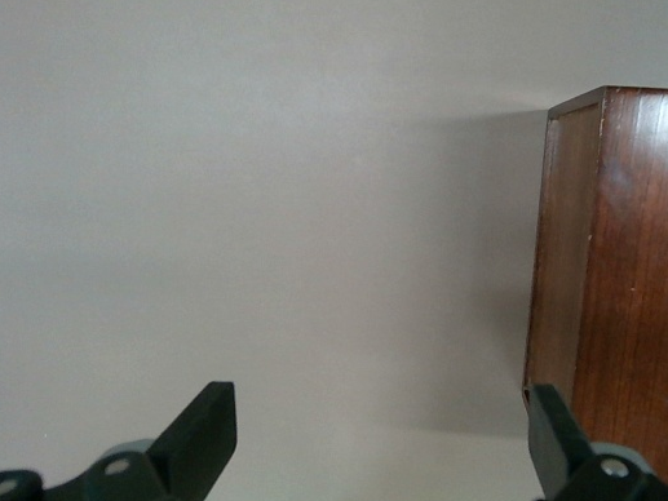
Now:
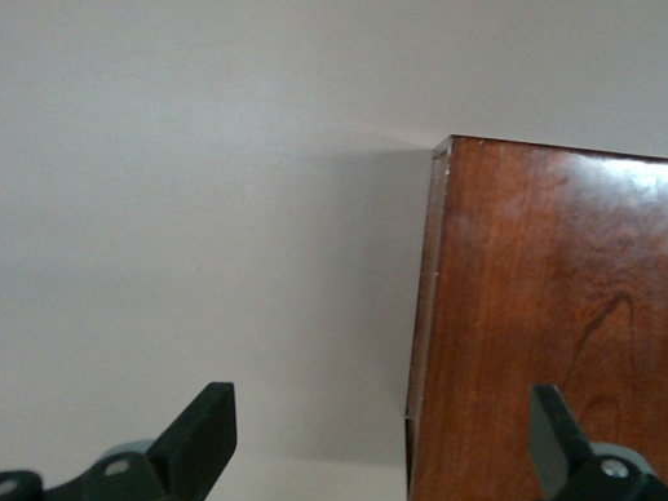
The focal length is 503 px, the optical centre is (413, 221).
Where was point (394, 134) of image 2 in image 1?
[506, 96]
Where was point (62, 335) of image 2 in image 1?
[184, 310]
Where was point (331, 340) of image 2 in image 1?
[445, 311]
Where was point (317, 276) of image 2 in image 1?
[429, 247]
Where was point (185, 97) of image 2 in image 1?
[290, 69]
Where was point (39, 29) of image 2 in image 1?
[148, 10]
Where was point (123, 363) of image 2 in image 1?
[242, 337]
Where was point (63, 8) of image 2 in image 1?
out of view
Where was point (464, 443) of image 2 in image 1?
[620, 414]
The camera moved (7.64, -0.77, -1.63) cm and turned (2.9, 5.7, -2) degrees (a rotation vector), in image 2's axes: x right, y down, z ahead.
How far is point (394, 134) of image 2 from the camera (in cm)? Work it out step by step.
In image 1: (506, 96)
Lens distortion: small
Corrected for the turn = (506, 96) rotated by (-2.9, -5.7, 2) degrees = (458, 127)
Shift in x = 458 - 394 = 64 px
Pixels from centre = 458 - 413 = 45 px
Depth = (focal length * move right - pixels from centre * move ahead) / shift = (503 * 7.64 - 45 * (-1.63)) / 64 = (3842.92 - (-73.35)) / 64 = 3916.27 / 64 = 61.2 cm
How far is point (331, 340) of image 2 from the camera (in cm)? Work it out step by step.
In image 1: (445, 311)
Lens distortion: small
Corrected for the turn = (445, 311) rotated by (-2.9, -5.7, 2) degrees = (391, 338)
Shift in x = 391 - 331 = 60 px
Pixels from centre = 391 - 413 = -22 px
Depth = (focal length * move right - pixels from centre * move ahead) / shift = (503 * 7.64 - (-22) * (-1.63)) / 60 = (3842.92 - 35.86) / 60 = 3807.06 / 60 = 63.5 cm
